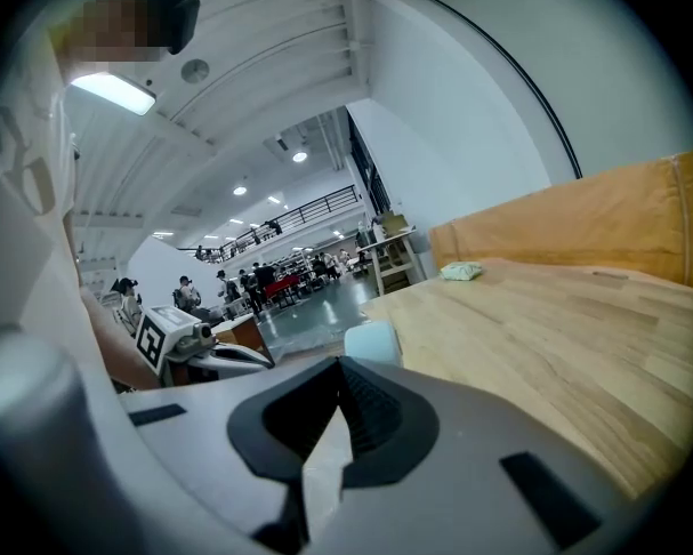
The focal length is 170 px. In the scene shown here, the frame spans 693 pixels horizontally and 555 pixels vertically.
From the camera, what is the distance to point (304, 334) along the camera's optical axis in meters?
2.223

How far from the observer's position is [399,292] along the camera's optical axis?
86.2 cm

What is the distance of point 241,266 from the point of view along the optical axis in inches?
189.90

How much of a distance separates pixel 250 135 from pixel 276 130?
308 millimetres

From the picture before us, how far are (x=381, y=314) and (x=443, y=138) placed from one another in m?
1.138

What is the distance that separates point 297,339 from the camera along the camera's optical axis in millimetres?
2108

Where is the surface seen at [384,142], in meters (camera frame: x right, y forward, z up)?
(0.476, 1.774, 1.666)

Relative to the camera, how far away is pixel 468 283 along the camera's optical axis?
62.1cm

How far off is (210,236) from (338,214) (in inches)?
176.24

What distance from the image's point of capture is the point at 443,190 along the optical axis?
1.121 metres

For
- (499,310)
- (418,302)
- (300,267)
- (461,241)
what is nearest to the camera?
(499,310)

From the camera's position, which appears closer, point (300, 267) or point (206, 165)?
point (206, 165)

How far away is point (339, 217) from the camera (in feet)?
16.019

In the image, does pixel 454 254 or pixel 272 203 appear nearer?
pixel 454 254

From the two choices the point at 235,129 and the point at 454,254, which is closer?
the point at 454,254

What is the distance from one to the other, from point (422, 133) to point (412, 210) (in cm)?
94.9

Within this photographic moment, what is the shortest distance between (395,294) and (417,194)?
1269 millimetres

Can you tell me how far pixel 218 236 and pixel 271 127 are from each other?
196.08 inches

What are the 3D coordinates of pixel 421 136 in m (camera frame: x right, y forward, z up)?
(0.582, 1.032, 1.069)

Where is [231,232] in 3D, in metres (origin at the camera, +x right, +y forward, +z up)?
(-3.846, 4.989, 1.499)

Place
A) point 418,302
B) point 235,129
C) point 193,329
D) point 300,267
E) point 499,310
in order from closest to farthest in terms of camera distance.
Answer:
point 193,329 < point 499,310 < point 418,302 < point 235,129 < point 300,267

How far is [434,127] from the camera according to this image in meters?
0.841

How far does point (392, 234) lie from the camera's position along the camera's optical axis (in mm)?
1776
